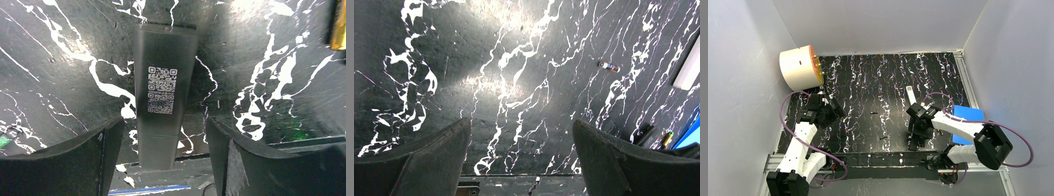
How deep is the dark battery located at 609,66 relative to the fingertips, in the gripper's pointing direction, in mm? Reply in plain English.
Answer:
Around 143 mm forward.
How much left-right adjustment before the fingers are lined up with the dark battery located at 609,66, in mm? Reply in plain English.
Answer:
Maybe 142 mm to the right.
